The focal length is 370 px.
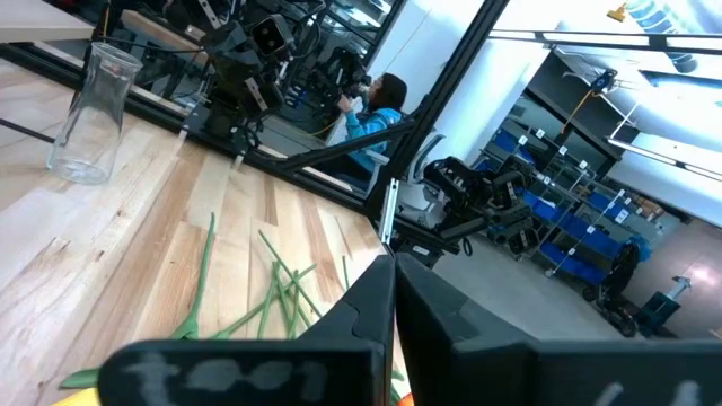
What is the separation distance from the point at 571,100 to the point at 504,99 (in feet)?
3.905

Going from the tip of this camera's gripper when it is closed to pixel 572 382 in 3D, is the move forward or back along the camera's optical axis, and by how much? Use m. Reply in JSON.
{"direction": "back", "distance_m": 0.074}

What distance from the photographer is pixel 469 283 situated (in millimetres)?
3455

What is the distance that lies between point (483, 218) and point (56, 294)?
0.821m

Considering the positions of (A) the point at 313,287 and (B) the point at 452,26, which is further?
(B) the point at 452,26

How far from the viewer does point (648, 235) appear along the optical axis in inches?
187.03

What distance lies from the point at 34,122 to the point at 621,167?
601.7cm

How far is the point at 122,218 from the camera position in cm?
38.1

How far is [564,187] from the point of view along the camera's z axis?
16.499 ft

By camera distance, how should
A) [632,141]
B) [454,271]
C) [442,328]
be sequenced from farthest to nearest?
[632,141] → [454,271] → [442,328]

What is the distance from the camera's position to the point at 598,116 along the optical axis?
479.0 cm

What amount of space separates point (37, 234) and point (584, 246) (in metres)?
5.829

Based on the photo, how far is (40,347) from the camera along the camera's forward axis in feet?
0.760

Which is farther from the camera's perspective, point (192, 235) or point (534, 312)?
point (534, 312)

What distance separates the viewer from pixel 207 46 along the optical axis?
1.653 feet

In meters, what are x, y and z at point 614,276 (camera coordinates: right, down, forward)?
(3.375, 0.949, 4.867)

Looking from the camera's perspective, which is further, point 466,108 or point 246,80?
point 466,108

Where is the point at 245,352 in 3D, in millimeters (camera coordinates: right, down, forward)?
(-11, 14, 35)

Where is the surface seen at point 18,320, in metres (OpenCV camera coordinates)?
(-0.228, 0.076, 0.239)

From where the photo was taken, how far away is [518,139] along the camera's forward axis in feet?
16.136

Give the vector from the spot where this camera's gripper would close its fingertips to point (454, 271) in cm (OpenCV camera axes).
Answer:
(87.0, 61.1, 344.0)

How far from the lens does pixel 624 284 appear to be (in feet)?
15.772

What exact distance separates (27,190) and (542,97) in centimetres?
533.6

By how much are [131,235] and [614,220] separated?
229.86 inches

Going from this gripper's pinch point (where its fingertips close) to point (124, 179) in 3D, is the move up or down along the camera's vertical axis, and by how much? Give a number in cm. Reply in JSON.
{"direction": "up", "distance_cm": 5.2}

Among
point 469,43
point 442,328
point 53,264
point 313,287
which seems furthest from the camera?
point 469,43

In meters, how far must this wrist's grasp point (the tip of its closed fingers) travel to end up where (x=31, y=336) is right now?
0.266
